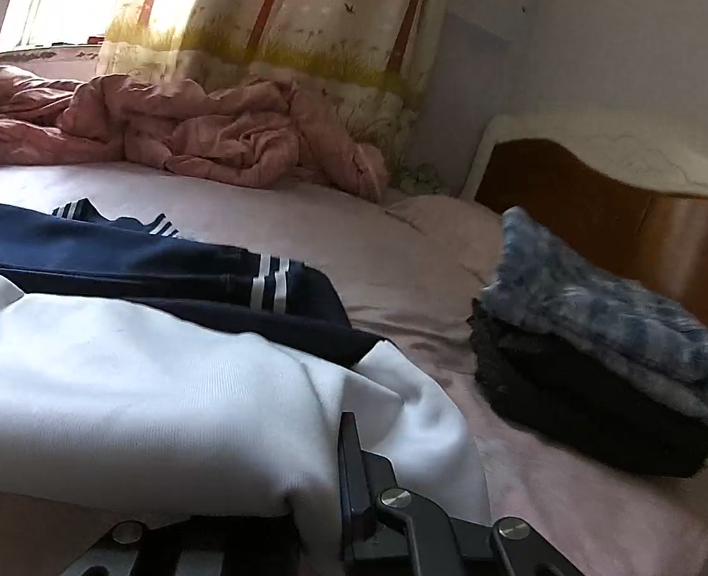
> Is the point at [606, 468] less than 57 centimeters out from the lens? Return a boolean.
True
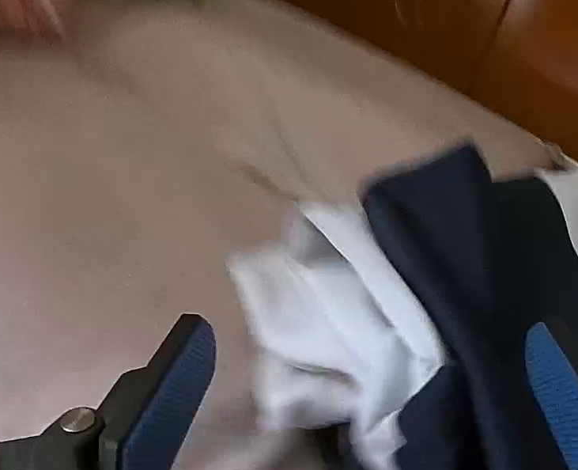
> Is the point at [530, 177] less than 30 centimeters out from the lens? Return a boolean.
True
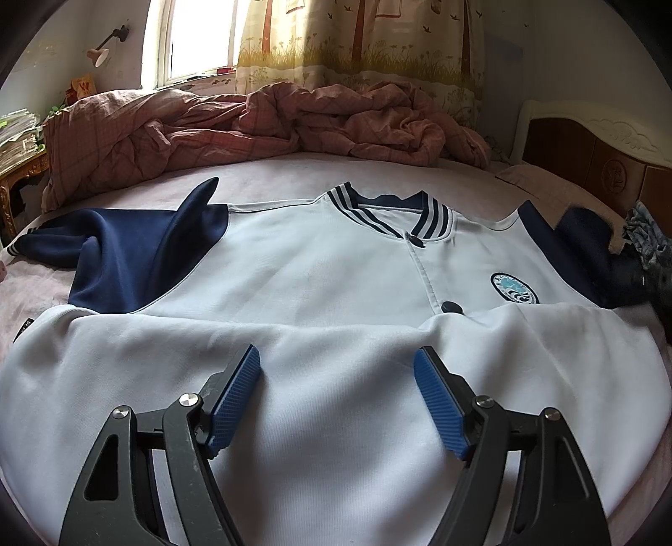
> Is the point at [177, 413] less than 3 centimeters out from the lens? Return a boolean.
False
